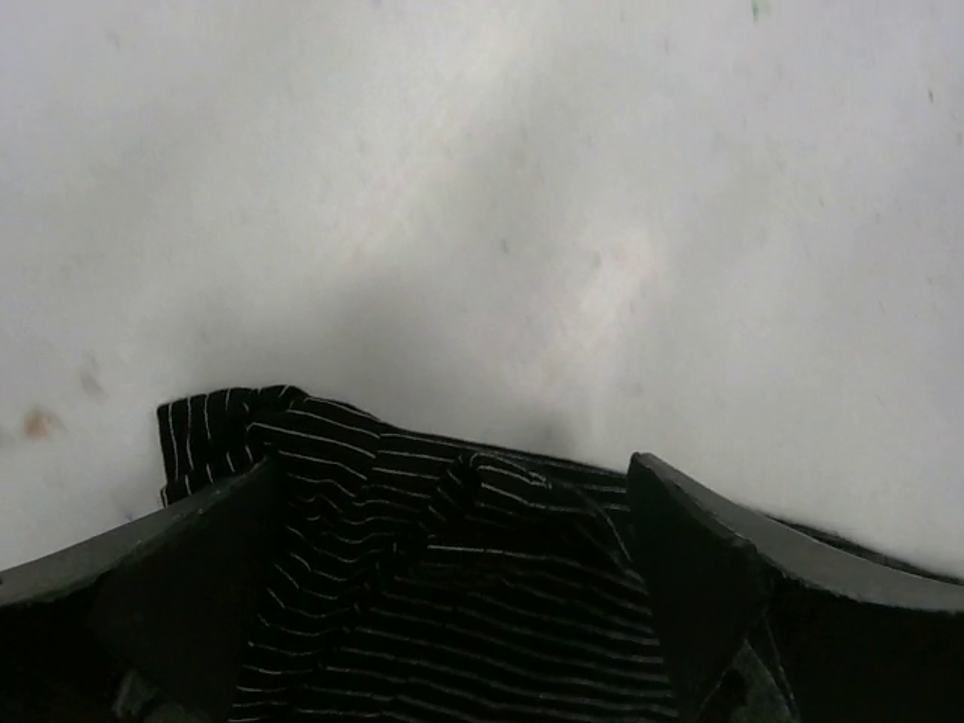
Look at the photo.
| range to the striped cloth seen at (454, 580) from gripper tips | 33 mm |
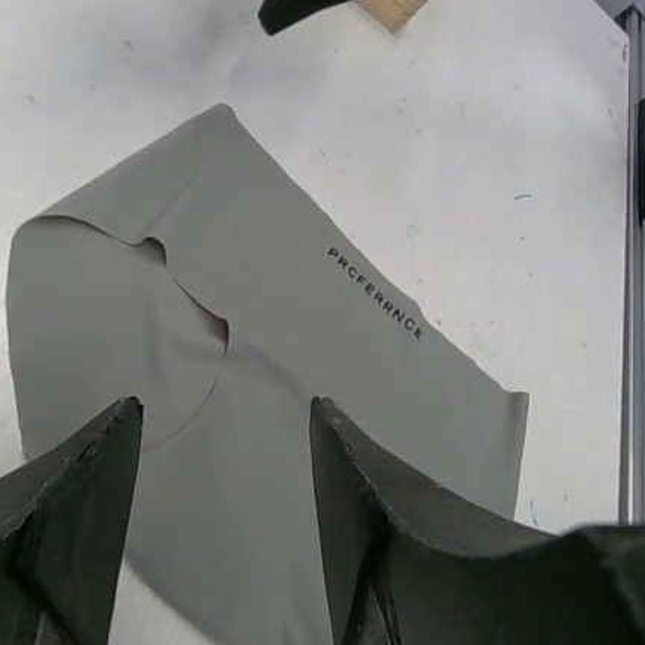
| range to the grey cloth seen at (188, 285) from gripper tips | 157 mm |
